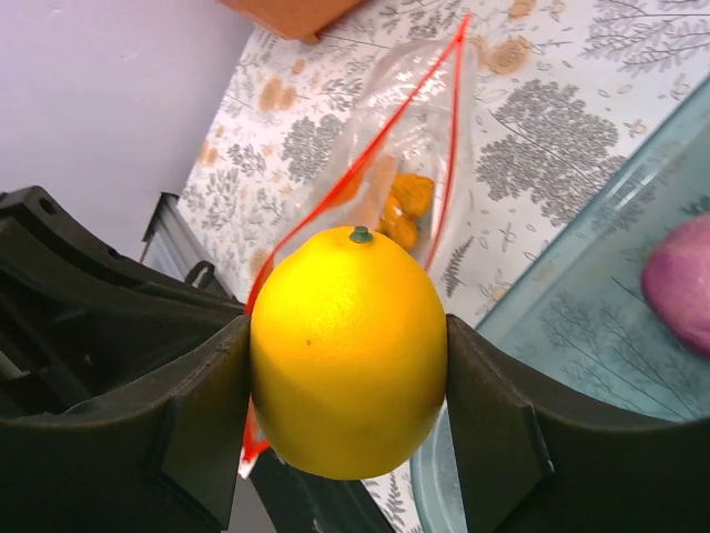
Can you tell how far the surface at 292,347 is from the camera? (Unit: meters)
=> The depth is 0.115 m.
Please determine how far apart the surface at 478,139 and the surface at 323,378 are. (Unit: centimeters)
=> Around 28.1 cm.
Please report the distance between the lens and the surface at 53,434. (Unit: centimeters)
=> Approximately 4.8 cm.
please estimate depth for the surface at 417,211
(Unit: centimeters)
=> It's roughly 33.3 cm from the lens.
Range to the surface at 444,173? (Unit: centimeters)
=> That's 34.0 cm.
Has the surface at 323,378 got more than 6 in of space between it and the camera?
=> no
